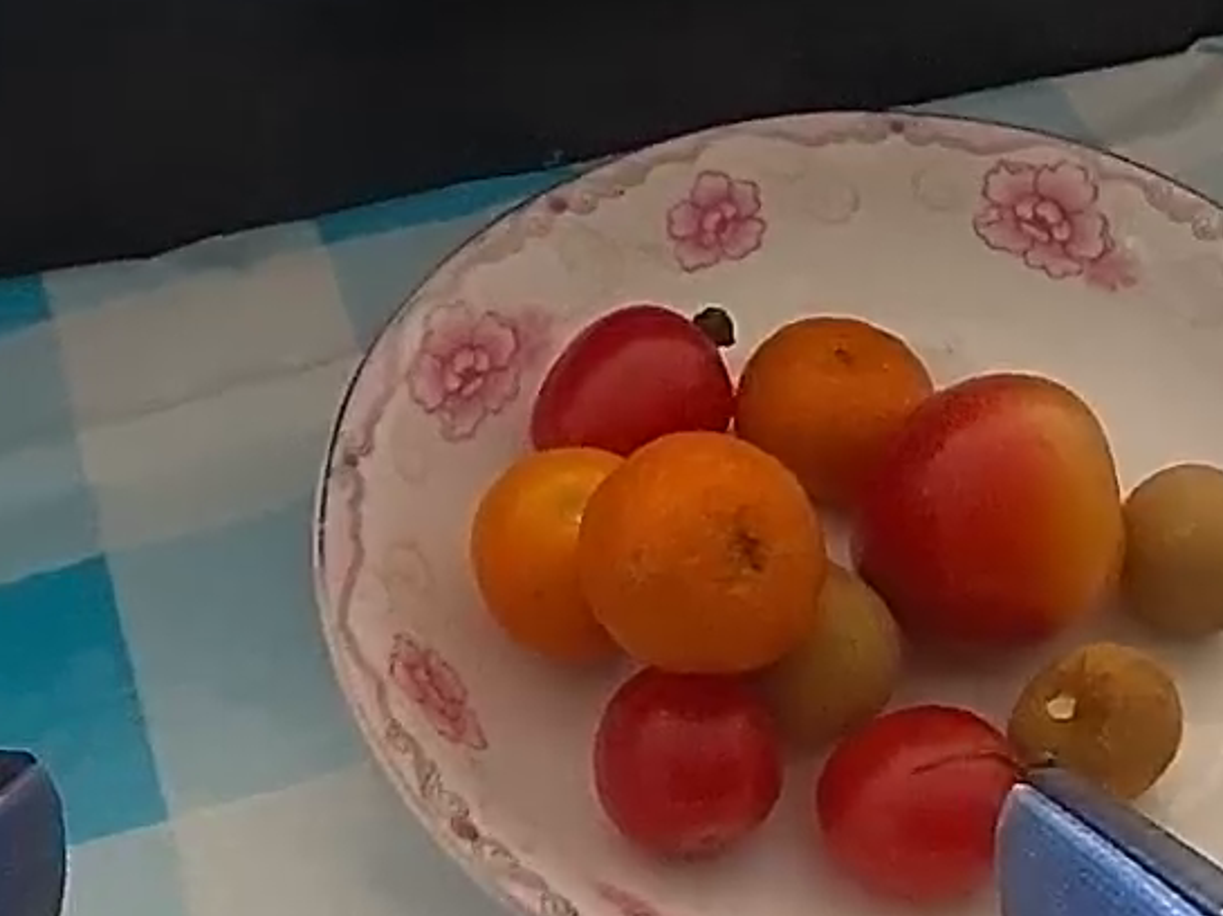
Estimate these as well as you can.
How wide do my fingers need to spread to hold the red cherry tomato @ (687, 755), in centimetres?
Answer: roughly 2.6 centimetres
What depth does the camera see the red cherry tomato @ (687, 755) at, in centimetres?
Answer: roughly 22.0 centimetres
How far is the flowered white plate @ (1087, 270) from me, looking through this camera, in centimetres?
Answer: roughly 29.2 centimetres
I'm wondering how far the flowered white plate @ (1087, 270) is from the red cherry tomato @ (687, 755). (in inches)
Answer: roughly 5.1 inches
